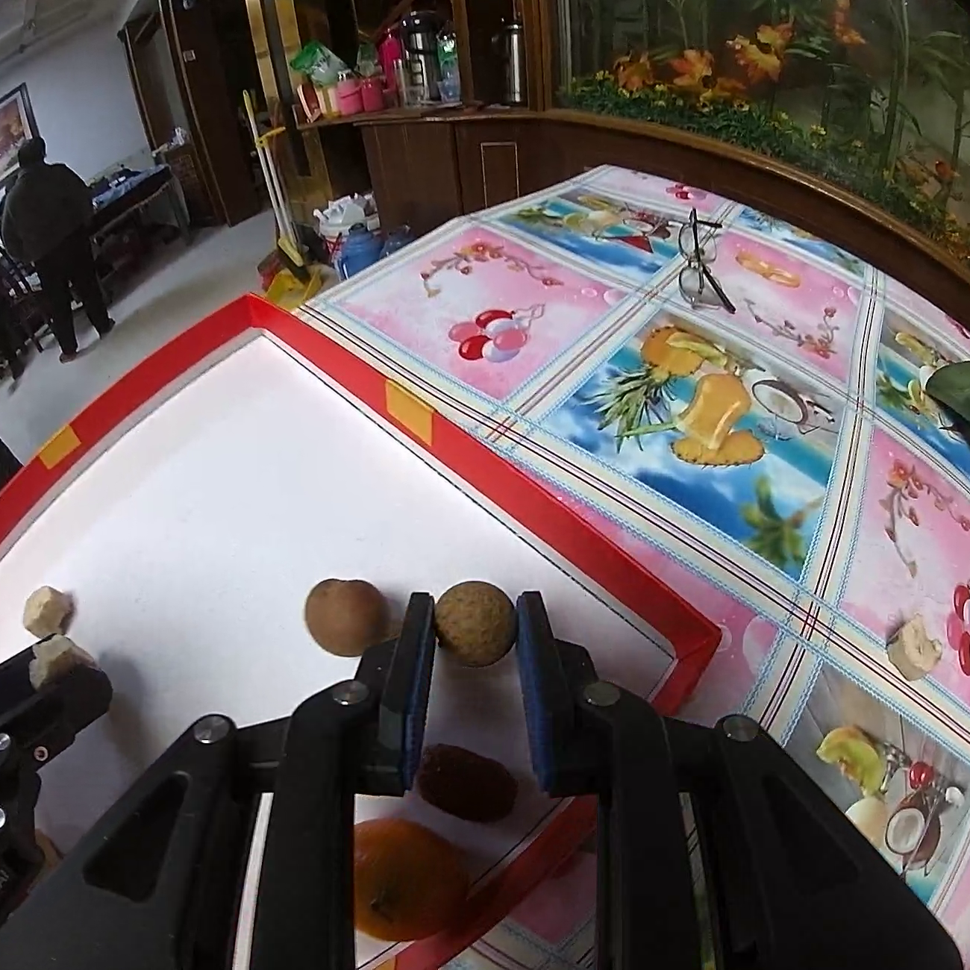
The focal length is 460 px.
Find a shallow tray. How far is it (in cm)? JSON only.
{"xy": [473, 455], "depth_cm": 14.2}
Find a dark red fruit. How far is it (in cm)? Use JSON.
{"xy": [469, 784], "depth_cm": 9.4}
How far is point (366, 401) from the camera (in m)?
0.17
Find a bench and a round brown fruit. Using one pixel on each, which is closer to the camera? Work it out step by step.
Bench: pixel (737, 418), depth: about 17.9 cm
Round brown fruit: pixel (474, 624), depth: about 10.8 cm
Compare the depths: 10.8 < 17.9
Closer to the camera: round brown fruit
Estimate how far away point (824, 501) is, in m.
0.15
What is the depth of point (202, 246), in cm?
243.1
